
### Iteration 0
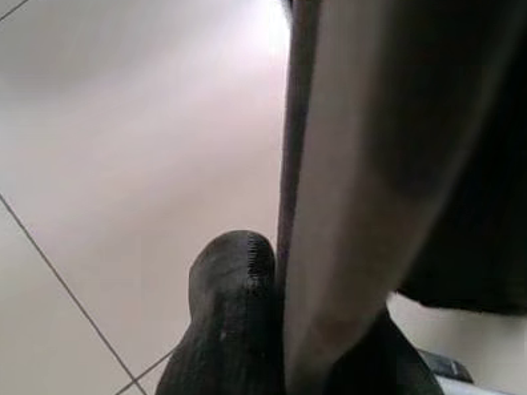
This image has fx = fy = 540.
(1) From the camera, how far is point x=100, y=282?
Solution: About 73.7 cm.
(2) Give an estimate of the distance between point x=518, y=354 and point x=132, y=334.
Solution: About 53.1 cm.
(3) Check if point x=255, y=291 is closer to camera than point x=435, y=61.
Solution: No.
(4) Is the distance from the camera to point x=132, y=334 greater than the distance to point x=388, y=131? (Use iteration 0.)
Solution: Yes.
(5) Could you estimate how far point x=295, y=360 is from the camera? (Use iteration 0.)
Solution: About 6.2 cm.

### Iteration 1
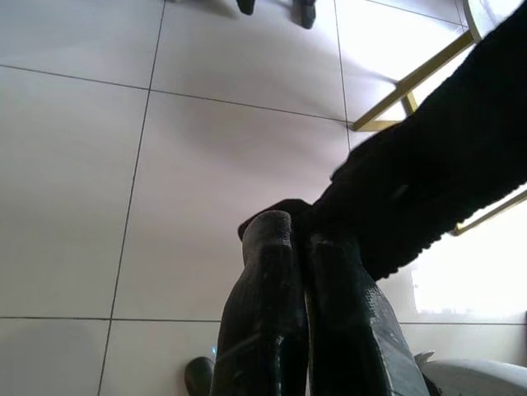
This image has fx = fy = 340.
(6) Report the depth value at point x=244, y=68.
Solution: About 93.1 cm.
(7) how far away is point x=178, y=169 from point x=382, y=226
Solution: About 75.9 cm.
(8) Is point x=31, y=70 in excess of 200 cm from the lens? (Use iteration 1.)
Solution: No.
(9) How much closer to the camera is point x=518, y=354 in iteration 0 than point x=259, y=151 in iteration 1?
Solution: 12.9 cm.
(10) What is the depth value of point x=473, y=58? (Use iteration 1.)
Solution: About 9.8 cm.
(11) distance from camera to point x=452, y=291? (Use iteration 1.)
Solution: About 96.6 cm.
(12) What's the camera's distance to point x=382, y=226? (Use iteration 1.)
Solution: About 9.5 cm.
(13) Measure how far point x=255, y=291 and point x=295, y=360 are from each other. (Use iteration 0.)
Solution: About 1.4 cm.
